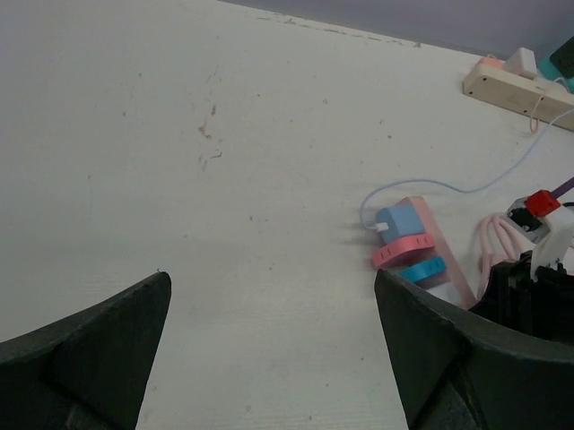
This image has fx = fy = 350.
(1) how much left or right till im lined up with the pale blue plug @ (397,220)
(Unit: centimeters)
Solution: 13.2 centimeters to the right or so.
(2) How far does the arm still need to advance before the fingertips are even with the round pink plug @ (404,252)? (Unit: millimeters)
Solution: The round pink plug @ (404,252): 145 millimeters.
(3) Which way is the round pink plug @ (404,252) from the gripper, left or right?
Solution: Should be right.
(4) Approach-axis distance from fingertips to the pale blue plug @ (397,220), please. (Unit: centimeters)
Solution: About 18.8 centimeters along the axis.
